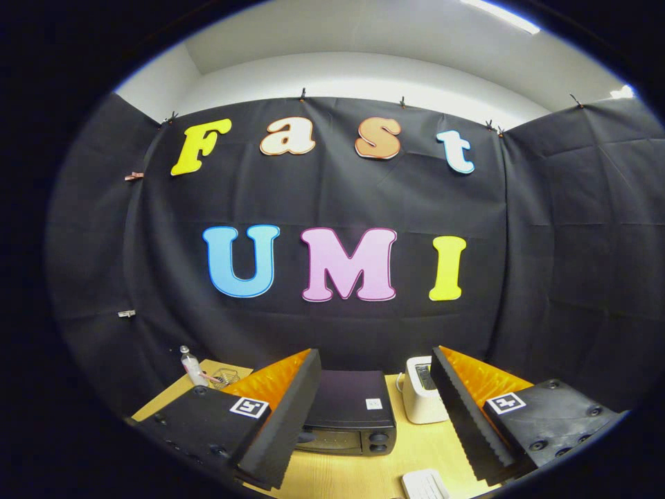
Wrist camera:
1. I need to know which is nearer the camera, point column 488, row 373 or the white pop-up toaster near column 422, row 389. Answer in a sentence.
The nearer to the camera, of point column 488, row 373 and the white pop-up toaster near column 422, row 389, is point column 488, row 373.
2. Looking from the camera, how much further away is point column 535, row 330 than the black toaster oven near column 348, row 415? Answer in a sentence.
The depth of point column 535, row 330 minus the depth of the black toaster oven near column 348, row 415 comes out to 295 mm.
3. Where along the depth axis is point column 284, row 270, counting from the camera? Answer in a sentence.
The distance from the camera to point column 284, row 270 is 820 mm.
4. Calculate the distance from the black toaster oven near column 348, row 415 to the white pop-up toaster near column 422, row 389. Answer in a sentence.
A straight line from the black toaster oven near column 348, row 415 to the white pop-up toaster near column 422, row 389 would be 199 mm long.
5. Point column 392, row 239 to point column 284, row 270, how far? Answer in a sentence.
A string stretched from point column 392, row 239 to point column 284, row 270 would measure 423 mm.
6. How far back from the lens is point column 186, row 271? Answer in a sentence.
Point column 186, row 271 has a depth from the camera of 801 mm.
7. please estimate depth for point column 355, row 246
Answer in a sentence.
From where the picture was taken, point column 355, row 246 is about 831 mm away.
